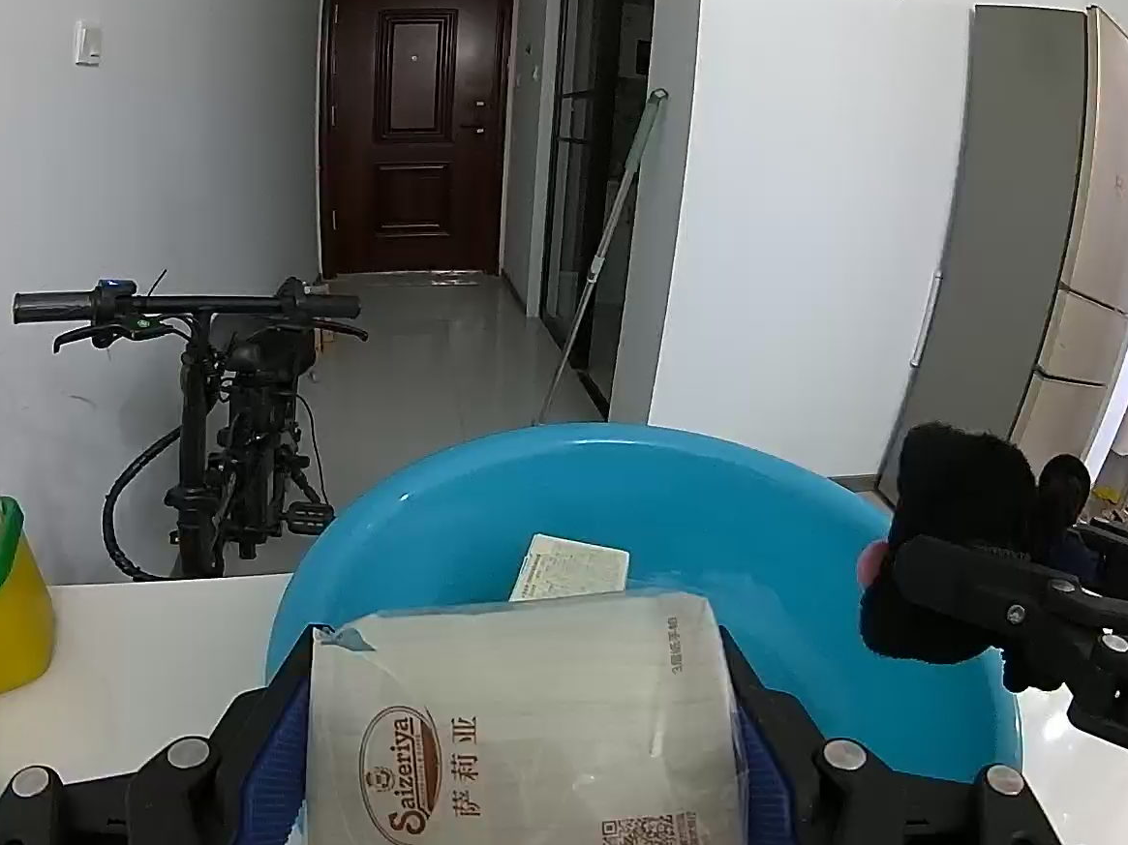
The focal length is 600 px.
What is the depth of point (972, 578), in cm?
11.7
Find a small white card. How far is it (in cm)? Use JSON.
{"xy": [570, 565], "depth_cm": 32.4}
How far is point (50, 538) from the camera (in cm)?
77.0
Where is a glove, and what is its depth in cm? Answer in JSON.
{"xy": [964, 482], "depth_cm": 12.7}
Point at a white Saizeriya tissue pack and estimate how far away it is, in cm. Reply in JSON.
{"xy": [528, 772], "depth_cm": 8.4}
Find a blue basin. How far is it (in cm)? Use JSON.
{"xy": [709, 483], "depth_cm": 37.2}
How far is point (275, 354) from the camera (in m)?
1.132
